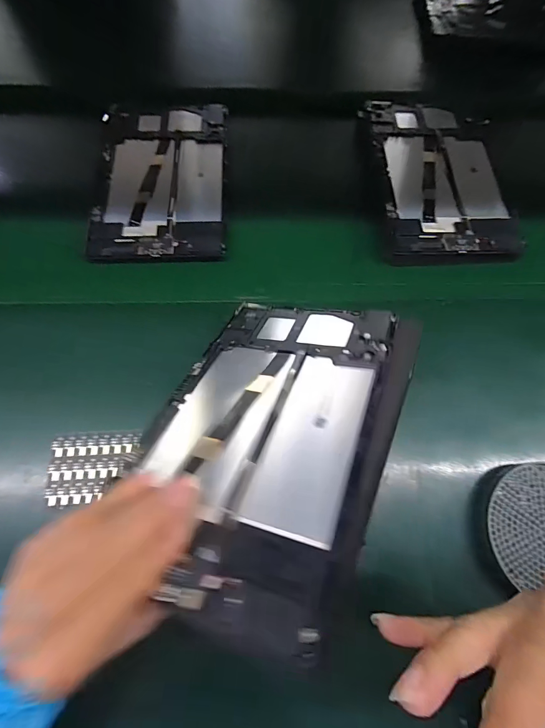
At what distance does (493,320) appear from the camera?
372mm

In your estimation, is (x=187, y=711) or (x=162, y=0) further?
(x=162, y=0)

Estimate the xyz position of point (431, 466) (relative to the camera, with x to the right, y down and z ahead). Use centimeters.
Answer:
(14.5, 9.4, 32.4)

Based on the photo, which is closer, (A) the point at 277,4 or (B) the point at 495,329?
(B) the point at 495,329

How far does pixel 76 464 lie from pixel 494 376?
404mm

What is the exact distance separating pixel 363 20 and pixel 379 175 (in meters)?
0.781

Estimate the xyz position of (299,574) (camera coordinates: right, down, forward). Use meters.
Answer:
(0.013, 0.100, 0.170)

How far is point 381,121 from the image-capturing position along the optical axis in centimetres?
45.9

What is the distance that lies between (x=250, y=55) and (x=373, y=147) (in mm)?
979

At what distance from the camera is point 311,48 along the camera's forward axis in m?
0.960

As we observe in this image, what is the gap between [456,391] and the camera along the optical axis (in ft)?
1.142

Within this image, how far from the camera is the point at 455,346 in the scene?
0.366m

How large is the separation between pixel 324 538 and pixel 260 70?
4.490 ft

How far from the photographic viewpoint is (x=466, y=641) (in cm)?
14.5

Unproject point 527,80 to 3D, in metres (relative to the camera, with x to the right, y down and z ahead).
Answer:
(0.405, -0.450, 0.564)

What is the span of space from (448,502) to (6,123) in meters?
0.965

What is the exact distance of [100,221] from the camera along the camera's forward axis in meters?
0.398

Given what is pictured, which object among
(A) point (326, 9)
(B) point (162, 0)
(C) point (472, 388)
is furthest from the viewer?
(A) point (326, 9)

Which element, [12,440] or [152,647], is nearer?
[152,647]

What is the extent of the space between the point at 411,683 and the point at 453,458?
9.11 inches

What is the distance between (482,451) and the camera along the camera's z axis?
1.081 ft

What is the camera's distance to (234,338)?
12.38 inches

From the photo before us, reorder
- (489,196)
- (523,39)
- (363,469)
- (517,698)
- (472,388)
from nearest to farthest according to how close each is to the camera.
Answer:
(517,698), (363,469), (472,388), (489,196), (523,39)
